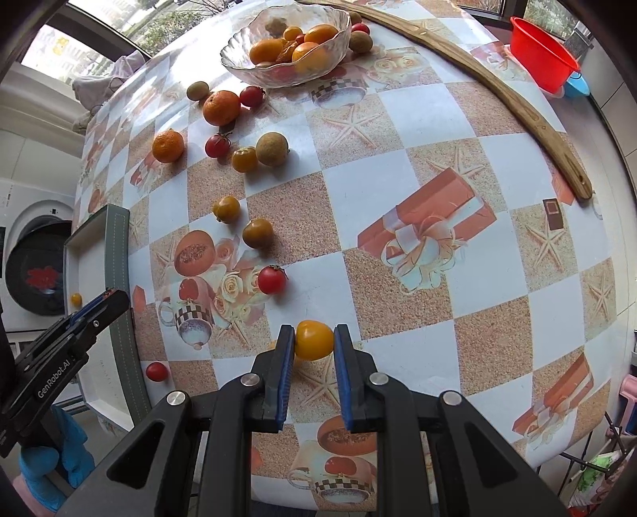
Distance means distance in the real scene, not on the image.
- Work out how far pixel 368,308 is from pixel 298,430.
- 11.5 centimetres
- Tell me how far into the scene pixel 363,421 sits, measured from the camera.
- 6.3 centimetres
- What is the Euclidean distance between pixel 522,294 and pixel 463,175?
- 9.6 centimetres
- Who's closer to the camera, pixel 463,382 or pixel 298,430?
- pixel 463,382
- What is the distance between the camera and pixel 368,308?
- 15.9 centimetres
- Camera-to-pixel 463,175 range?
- 14.2 centimetres
